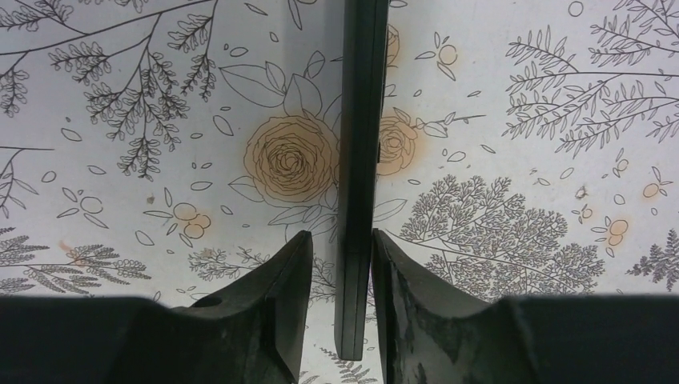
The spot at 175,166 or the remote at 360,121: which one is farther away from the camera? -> The spot at 175,166, by depth.
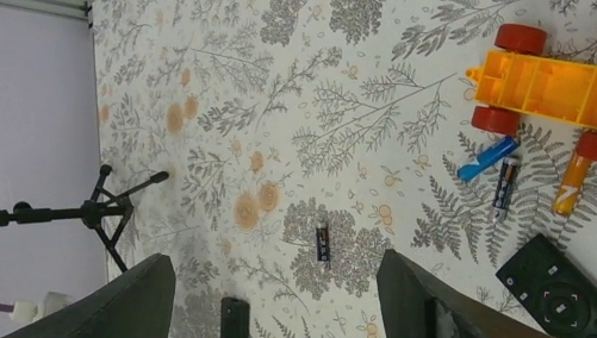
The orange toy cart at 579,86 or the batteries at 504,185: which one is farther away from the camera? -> The batteries, by depth.
